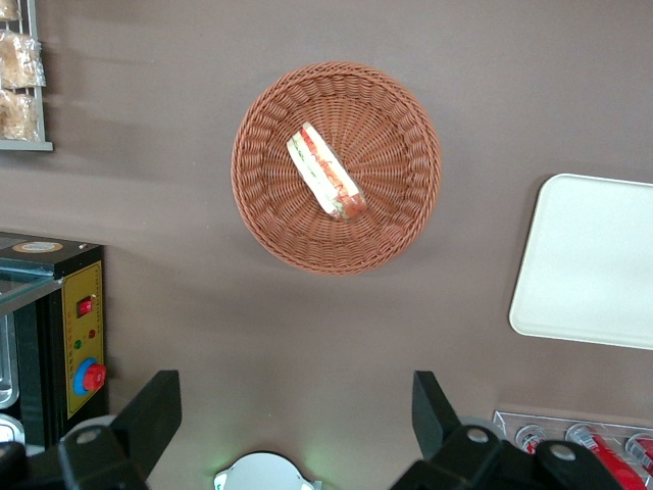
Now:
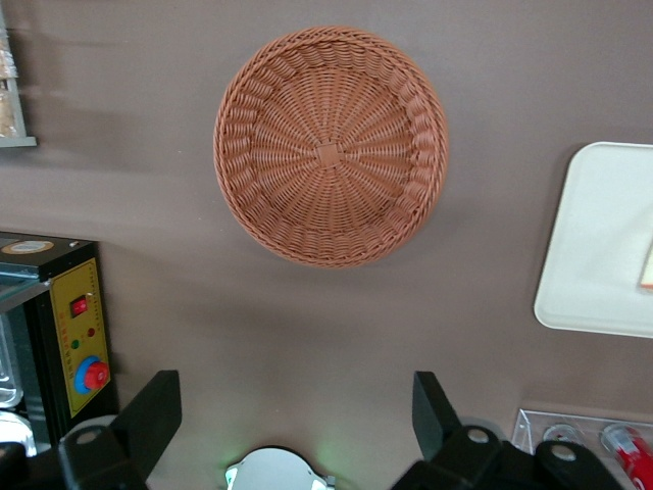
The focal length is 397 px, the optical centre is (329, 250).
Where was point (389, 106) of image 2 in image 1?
[389, 133]
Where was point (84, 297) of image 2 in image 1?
[89, 298]
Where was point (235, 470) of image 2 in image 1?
[224, 476]
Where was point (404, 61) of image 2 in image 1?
[407, 96]
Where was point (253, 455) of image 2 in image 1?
[243, 461]
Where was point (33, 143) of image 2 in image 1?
[49, 148]
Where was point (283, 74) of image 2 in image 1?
[298, 99]
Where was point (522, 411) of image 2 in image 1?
[498, 413]
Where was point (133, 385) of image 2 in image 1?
[125, 390]
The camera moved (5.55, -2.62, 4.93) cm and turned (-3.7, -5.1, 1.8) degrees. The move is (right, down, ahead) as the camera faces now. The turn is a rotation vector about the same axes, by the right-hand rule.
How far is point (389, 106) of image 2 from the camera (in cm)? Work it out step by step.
In image 1: (389, 133)
Lens distortion: small
Without the rotation = (389, 133) rotated by (3.7, 5.1, -1.8) degrees = (423, 100)
Disparity in x = 423 - 389 = 34 px
Pixels from centre = 423 - 329 = 94 px
Depth = (focal length * move right - pixels from centre * move ahead) / disparity = (397 * 5.55 - 94 * 4.93) / 34 = (2203.35 - 463.42) / 34 = 1739.93 / 34 = 51.2 cm
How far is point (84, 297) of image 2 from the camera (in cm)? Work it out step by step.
In image 1: (89, 298)
Lens distortion: small
Without the rotation = (89, 298) rotated by (3.7, 5.1, -1.8) degrees = (137, 277)
Disparity in x = 137 - 84 = 53 px
Pixels from centre = 137 - 329 = -192 px
Depth = (focal length * move right - pixels from centre * move ahead) / disparity = (397 * 5.55 - (-192) * 4.93) / 53 = (2203.35 - (-946.56)) / 53 = 3149.91 / 53 = 59.4 cm
